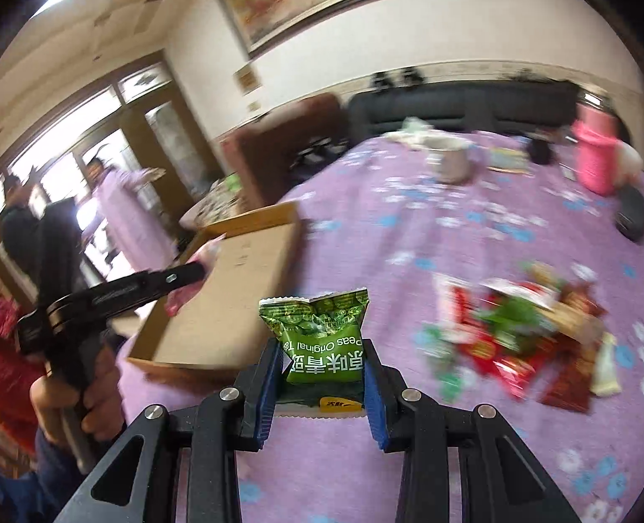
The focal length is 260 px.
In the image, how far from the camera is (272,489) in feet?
0.444

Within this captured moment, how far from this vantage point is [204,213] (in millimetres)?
2094

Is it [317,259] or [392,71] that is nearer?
[317,259]

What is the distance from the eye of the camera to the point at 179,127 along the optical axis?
2.611 m

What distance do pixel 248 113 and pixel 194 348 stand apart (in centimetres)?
276.6

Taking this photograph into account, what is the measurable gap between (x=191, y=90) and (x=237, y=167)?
233.9 cm

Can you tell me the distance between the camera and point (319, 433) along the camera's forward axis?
16.7 cm

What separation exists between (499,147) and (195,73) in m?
3.330

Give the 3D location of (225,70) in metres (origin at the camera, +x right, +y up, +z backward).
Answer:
(-0.991, 2.044, -2.033)

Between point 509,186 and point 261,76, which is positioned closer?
point 509,186

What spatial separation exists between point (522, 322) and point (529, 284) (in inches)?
2.38

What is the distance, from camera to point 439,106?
1148mm

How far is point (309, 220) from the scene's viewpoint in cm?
43.0

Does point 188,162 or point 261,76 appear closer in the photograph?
point 261,76

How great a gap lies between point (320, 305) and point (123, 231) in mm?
2095

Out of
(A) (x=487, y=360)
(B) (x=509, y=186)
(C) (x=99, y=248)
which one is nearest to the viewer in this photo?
(A) (x=487, y=360)

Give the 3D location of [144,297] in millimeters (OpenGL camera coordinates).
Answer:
(-124, -23, -148)

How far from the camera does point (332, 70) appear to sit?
5.174 feet

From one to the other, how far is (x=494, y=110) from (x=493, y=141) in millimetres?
888

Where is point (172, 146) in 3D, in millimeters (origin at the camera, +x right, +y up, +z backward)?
(-1852, 1481, -2606)

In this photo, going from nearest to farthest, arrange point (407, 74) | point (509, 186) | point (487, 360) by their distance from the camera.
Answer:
point (487, 360)
point (509, 186)
point (407, 74)

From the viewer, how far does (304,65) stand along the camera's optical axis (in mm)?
1649

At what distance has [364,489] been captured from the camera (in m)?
0.122
